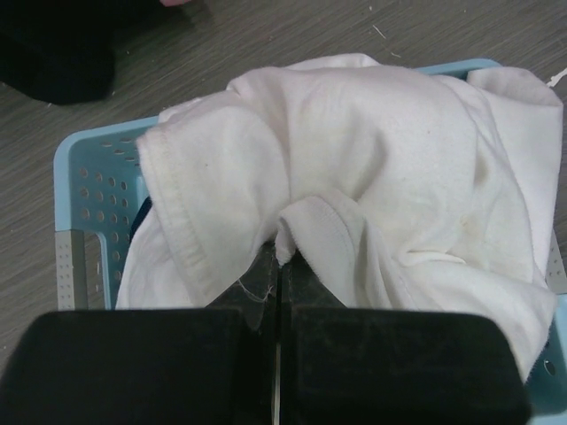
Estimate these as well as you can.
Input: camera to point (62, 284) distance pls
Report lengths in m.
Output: Point (62, 284) sits about 0.216 meters away.
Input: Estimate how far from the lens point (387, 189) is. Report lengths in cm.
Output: 12.4 centimeters from the camera.
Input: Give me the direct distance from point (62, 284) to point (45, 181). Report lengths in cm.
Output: Estimated: 15.2 centimeters.
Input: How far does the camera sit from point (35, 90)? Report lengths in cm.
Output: Roughly 31.7 centimeters.
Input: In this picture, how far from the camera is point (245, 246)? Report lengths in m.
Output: About 0.135 meters from the camera.
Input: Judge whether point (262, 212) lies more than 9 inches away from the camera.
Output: Nope.
